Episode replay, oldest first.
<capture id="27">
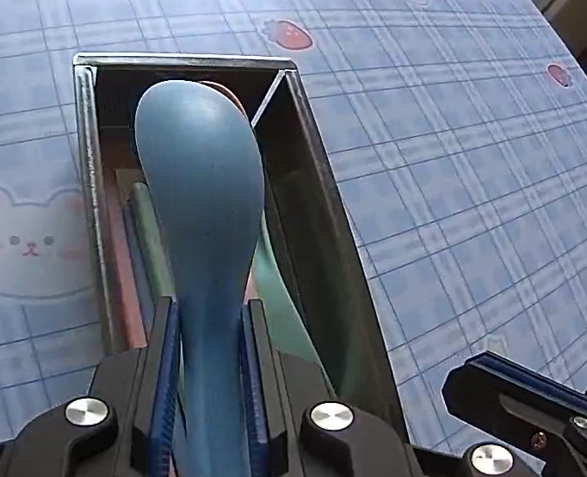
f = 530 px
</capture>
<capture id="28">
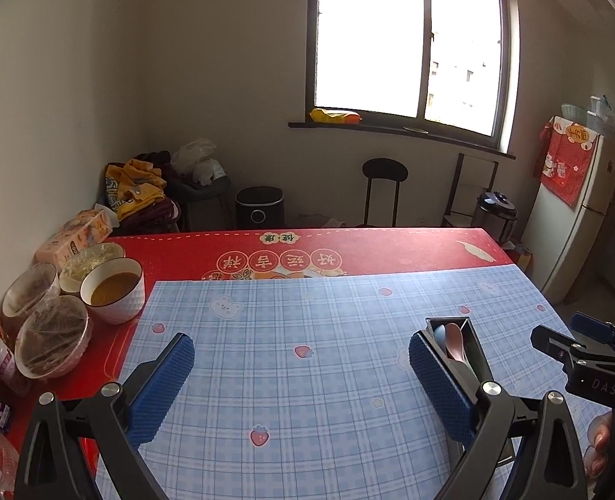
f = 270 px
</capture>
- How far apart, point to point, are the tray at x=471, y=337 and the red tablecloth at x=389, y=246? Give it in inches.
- 13.5 inches
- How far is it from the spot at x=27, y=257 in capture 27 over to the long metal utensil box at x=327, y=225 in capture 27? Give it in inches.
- 4.6 inches
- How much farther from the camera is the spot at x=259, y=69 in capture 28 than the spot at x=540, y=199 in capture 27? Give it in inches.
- 28.9 inches
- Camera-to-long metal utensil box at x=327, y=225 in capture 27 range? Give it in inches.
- 8.0 inches
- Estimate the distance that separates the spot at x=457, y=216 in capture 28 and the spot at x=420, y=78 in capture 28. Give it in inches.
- 36.6 inches
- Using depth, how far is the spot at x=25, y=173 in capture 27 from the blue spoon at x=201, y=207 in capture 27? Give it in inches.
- 4.6 inches
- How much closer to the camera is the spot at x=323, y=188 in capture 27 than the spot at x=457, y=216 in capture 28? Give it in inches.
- 54.5 inches
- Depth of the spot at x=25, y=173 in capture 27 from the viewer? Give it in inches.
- 7.8 inches
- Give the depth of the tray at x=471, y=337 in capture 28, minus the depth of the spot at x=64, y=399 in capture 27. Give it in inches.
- 8.6 inches
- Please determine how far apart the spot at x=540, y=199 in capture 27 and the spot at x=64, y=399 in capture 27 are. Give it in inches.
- 11.8 inches
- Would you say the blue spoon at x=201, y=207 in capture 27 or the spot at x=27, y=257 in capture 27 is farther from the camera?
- the spot at x=27, y=257 in capture 27
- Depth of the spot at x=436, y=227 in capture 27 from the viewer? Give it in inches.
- 10.8 inches
